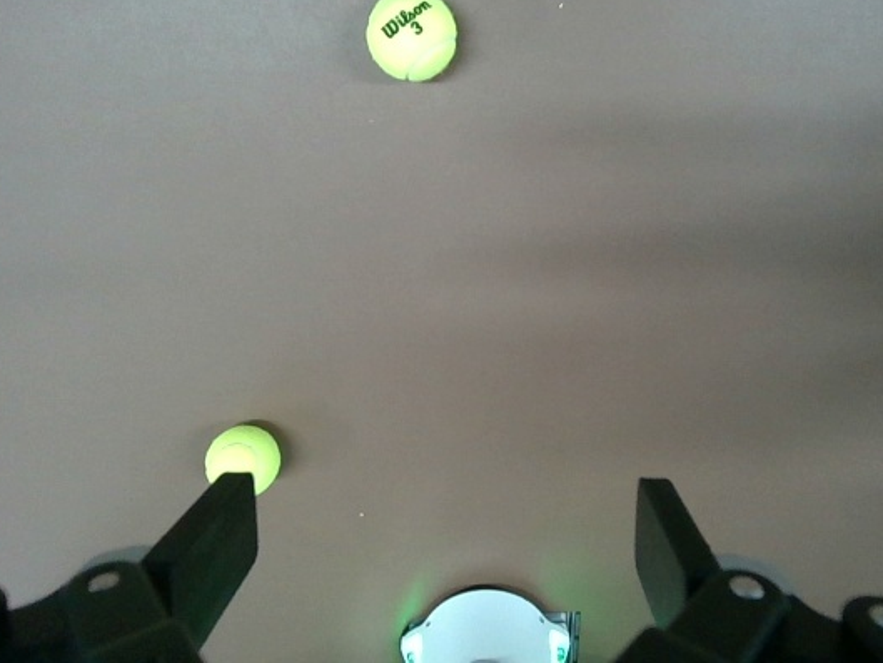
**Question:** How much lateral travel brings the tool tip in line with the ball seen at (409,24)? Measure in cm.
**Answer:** Left: 5 centimeters

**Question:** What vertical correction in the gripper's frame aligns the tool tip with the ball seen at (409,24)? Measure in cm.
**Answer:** Up: 21 centimeters

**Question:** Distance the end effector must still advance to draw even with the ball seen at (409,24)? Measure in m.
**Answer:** 0.32 meters

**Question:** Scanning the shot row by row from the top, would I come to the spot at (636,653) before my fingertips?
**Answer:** No

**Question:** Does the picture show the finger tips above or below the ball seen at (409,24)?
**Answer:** Below

